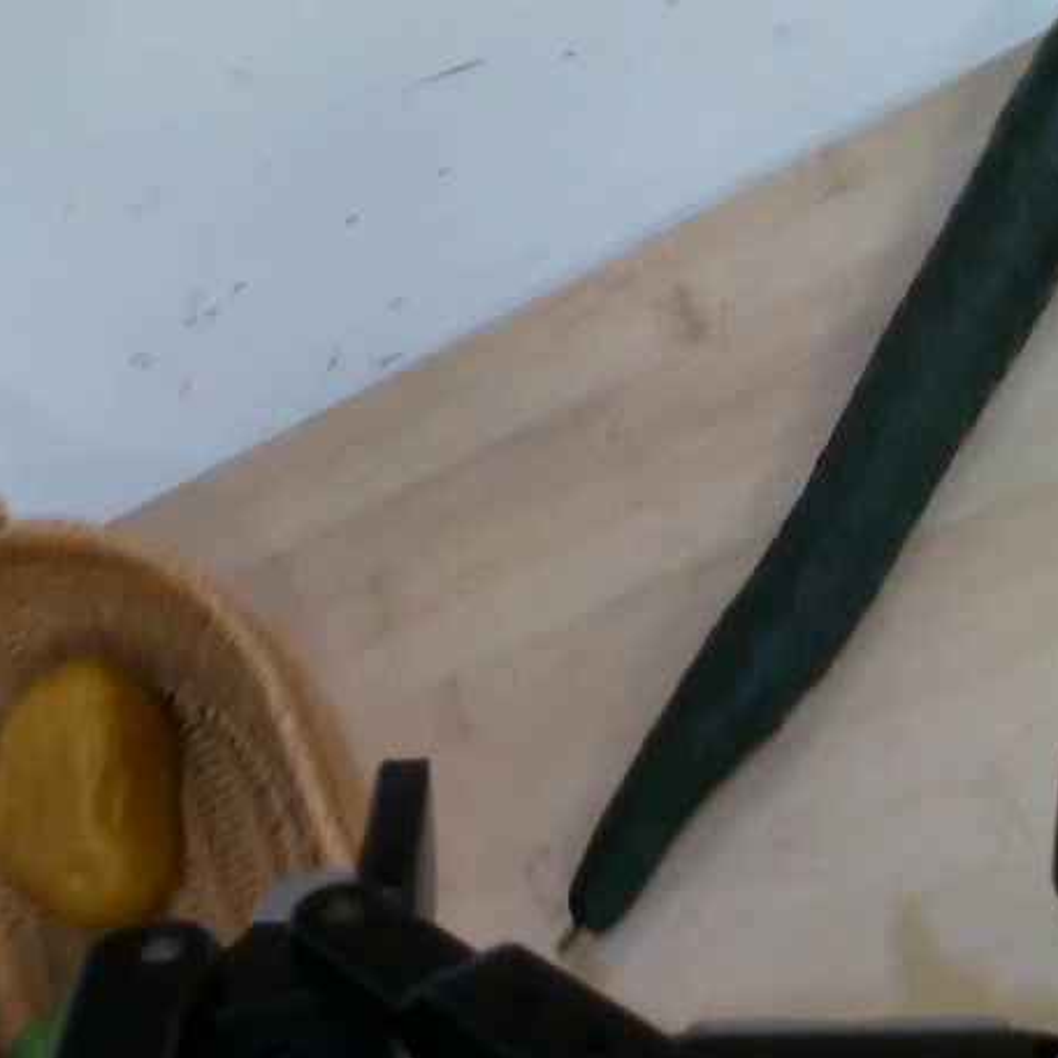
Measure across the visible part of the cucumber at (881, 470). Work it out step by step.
True span ≈ 3.6 cm
Edges: (829, 440), (929, 498)
Apparent span = √((929 - 829)² + (498 - 440)²) = 116 px
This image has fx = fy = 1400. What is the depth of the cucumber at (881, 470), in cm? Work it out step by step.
Depth = focal length · true span / apparent span = 1400 · 3.6 / 116 = 43.4 cm
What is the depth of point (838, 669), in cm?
45.7
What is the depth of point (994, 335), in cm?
43.7
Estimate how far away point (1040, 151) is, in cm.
43.5
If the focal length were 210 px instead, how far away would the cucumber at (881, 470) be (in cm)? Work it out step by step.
Depth = focal length · true span / apparent span = 210 · 3.6 / 116 = 6.5 cm
